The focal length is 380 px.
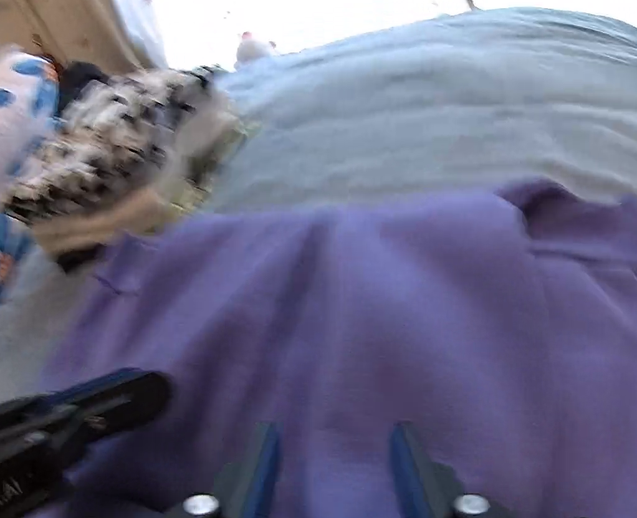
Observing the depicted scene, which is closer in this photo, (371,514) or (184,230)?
(371,514)

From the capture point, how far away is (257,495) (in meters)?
0.074

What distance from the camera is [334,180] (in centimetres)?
36.6

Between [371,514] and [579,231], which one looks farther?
[579,231]

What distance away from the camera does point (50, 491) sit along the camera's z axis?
64mm

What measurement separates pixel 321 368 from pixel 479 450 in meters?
0.075

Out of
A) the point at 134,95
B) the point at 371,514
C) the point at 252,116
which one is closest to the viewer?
the point at 371,514

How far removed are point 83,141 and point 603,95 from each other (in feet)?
2.232

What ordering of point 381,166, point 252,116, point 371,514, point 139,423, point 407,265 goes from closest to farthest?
point 371,514
point 139,423
point 407,265
point 381,166
point 252,116

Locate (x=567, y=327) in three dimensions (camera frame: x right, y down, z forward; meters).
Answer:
(0.115, 0.027, 0.147)

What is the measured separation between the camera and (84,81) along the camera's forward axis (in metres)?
0.960

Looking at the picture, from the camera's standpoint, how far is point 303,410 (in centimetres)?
15.0

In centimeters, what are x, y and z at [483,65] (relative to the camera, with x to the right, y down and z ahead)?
(23.8, -30.4, 48.7)

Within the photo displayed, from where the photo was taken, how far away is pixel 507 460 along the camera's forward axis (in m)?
0.097

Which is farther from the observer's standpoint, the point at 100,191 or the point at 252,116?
the point at 252,116

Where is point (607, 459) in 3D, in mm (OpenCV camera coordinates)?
(117, 74, 104)

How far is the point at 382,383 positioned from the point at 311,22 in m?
1.273

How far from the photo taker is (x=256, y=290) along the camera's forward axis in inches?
7.70

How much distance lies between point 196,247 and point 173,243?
0.059 feet

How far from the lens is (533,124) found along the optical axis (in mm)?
340

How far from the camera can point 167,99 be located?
16.32 inches

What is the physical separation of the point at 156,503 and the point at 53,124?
41.07 inches

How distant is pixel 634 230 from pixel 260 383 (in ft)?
0.775
